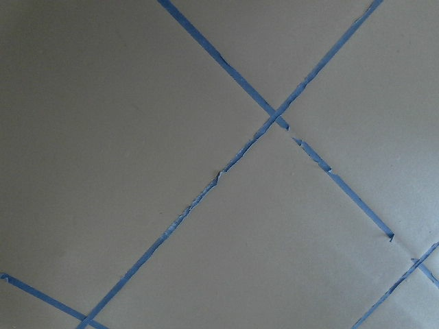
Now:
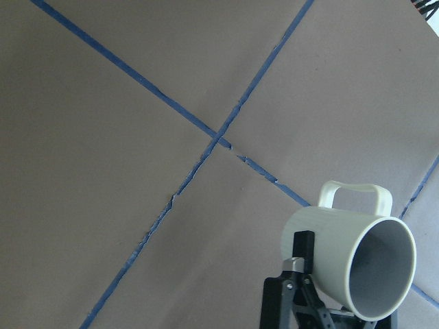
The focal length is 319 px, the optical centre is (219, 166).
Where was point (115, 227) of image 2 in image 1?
[157, 197]
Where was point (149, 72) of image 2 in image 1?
[214, 34]
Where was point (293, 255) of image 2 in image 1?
moved
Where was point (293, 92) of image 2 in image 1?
[367, 75]
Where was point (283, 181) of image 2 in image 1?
[337, 172]
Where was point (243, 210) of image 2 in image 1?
[290, 196]
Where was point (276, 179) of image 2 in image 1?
[329, 169]
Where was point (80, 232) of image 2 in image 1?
[122, 196]
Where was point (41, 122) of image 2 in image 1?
[94, 78]
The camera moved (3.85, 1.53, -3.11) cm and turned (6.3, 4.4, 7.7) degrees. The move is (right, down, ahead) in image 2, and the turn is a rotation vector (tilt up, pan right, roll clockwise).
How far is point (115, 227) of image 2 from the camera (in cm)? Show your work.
Match in image 1: (157, 197)
Lens distortion: small
Corrected for the turn = (157, 197) rotated by (-6.3, -4.4, -7.7) degrees = (137, 244)
Shift in x = 137 − 115 = 22 px
Pixels from centre = 137 − 219 = -82 px
Depth = (focal length × move right − pixels from centre × move ahead) ÷ shift = (319 × 3.85 − (-82) × (-3.11)) ÷ 22 = (1228.15 − 255.02) ÷ 22 = 973.13 ÷ 22 = 44.2 cm
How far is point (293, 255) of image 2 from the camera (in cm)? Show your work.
Match in image 1: it moved, so can't triangulate
Depth by eye ≈ 29.0 cm
